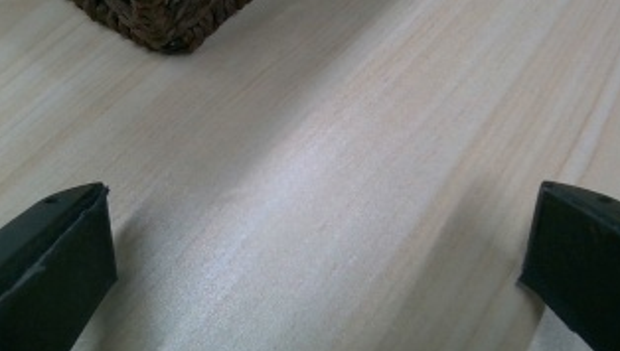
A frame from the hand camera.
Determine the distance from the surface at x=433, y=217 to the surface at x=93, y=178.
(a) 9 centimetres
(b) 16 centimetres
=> (a) 9 centimetres
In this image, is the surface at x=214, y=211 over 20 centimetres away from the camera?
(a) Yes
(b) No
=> (b) No
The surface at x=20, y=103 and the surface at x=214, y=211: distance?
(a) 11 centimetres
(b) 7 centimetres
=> (b) 7 centimetres
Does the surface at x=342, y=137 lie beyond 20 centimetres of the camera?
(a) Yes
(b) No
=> (b) No
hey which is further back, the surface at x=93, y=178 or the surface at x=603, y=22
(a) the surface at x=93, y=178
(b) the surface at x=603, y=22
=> (b) the surface at x=603, y=22
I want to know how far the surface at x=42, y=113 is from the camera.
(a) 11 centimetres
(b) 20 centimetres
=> (a) 11 centimetres
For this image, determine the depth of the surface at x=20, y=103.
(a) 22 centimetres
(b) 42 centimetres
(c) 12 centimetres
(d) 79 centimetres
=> (c) 12 centimetres
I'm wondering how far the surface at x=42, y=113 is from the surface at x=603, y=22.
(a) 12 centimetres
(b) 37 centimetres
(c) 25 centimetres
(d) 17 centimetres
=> (d) 17 centimetres
